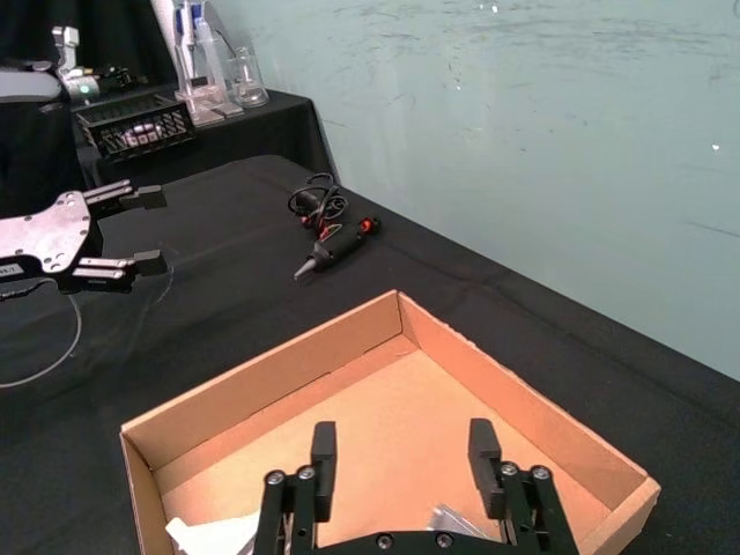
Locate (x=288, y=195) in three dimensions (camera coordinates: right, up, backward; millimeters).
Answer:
(-113, 116, -641)

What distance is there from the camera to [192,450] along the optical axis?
292 millimetres

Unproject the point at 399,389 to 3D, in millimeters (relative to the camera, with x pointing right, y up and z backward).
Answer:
(21, -76, -314)

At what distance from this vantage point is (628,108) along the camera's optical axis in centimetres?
53.6

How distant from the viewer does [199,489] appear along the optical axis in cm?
26.9

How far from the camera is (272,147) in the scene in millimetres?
1248

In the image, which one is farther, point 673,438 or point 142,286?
point 142,286

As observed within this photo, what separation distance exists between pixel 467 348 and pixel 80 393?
304 mm

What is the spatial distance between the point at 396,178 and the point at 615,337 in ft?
2.595

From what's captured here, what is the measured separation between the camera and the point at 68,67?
1.242 meters

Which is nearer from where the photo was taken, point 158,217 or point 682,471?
point 682,471

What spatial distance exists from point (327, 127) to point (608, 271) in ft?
2.818

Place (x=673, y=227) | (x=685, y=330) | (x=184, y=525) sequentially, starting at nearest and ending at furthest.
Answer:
(x=184, y=525), (x=673, y=227), (x=685, y=330)

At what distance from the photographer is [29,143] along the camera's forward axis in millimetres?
1979

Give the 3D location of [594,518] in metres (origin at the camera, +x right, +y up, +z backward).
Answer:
(0.113, -0.120, -0.225)

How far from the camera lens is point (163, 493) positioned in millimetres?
270

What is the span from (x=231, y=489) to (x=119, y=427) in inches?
4.52

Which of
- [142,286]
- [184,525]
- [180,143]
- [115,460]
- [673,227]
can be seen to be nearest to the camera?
[184,525]

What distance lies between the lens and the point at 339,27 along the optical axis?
100.4cm

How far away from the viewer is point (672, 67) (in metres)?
0.480

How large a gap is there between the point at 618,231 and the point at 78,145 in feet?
4.248

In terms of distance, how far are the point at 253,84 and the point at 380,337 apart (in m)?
1.182

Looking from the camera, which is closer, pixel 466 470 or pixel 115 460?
pixel 466 470
